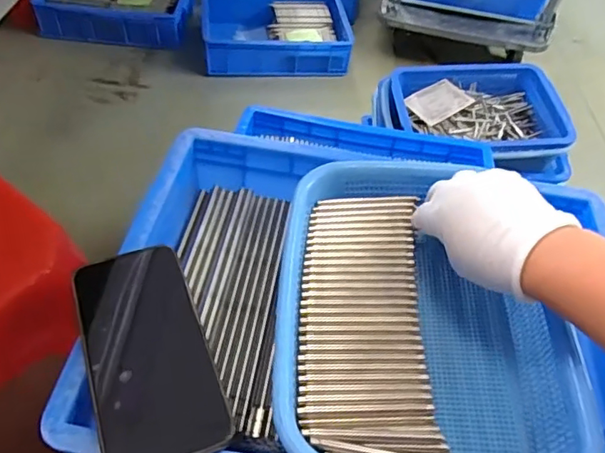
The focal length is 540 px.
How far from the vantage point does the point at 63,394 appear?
349 mm

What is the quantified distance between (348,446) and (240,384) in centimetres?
11.4

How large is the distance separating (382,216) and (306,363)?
0.543 ft

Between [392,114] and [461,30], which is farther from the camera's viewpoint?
[461,30]

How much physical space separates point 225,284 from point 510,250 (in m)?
0.24

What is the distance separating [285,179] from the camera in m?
0.54

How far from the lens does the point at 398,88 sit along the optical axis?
3.313ft

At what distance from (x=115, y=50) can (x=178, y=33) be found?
0.18m

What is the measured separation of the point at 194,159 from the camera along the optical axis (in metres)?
0.53

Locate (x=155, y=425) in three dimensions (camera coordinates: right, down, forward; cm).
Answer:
(-9.0, 12.1, 33.7)

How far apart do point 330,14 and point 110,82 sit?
2.120 feet

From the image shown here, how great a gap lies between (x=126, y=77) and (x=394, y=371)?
1244mm

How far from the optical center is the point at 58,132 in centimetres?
128.1

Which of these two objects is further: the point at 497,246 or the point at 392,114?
the point at 392,114

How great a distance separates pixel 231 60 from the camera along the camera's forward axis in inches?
55.63

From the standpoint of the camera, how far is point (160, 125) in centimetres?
140.3

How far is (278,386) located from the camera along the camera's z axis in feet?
1.18

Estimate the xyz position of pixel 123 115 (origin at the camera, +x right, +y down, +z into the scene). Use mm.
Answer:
(-452, -283, 1363)

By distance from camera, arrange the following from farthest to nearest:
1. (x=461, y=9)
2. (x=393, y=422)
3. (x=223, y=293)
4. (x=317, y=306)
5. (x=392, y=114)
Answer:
(x=461, y=9)
(x=392, y=114)
(x=223, y=293)
(x=317, y=306)
(x=393, y=422)

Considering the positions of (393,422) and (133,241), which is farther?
(133,241)

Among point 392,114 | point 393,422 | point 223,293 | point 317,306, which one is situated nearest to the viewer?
point 393,422

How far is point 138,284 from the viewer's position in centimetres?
39.9

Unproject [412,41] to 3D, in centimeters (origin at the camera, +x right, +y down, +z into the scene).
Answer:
(33.7, -56.5, 162.5)
